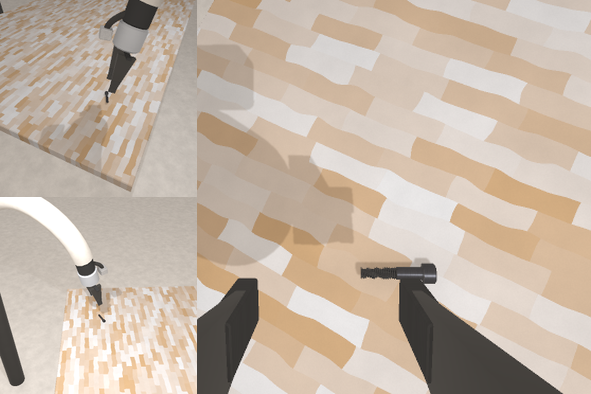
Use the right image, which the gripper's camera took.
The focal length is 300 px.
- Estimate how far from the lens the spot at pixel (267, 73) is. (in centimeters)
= 21.7
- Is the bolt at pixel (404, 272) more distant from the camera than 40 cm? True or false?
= false
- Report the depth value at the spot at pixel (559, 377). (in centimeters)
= 20.4
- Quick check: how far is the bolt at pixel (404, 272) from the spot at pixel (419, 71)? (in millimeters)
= 142
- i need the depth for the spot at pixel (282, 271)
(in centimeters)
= 19.5
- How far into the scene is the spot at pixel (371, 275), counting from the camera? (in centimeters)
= 19.3
